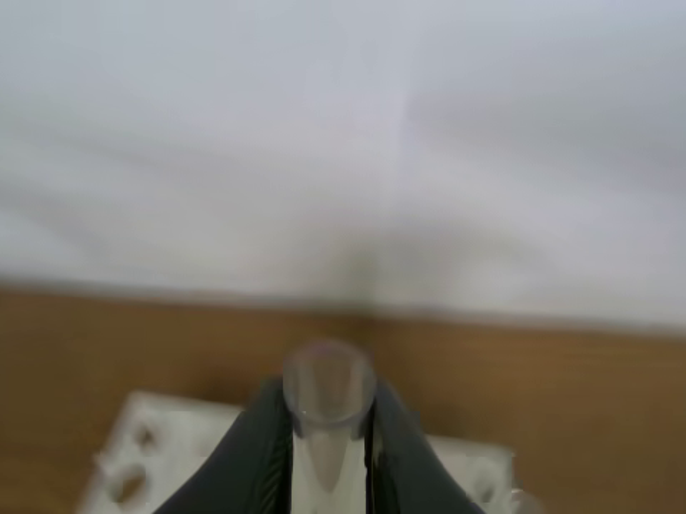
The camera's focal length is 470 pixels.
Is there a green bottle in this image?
No.
Find the rack. Give the pixel, then the depth in millimetres.
143,437, 207 millimetres
Estimate the camera's range to the spot at pixel 513,66.
231 millimetres.
Where along the depth axis is the spot at pixel 585,224, counting from the camera?
304 millimetres.
